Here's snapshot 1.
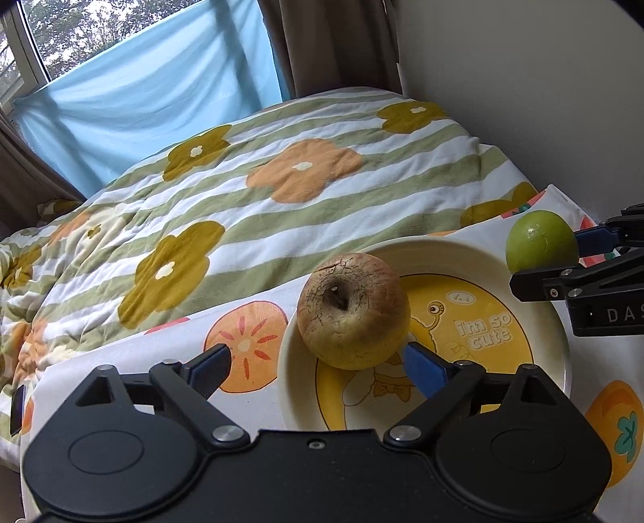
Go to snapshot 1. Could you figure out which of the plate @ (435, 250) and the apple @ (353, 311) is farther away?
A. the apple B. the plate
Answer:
B. the plate
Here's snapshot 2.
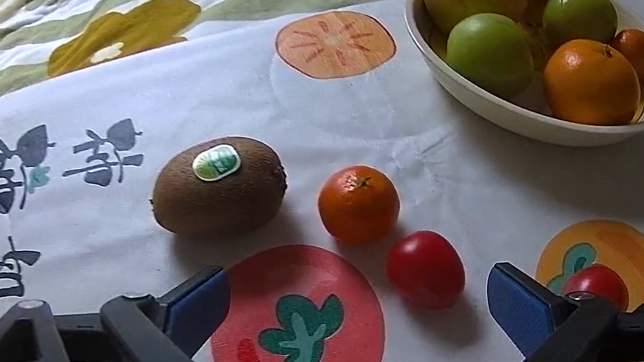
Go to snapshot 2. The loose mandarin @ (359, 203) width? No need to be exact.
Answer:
4 centimeters
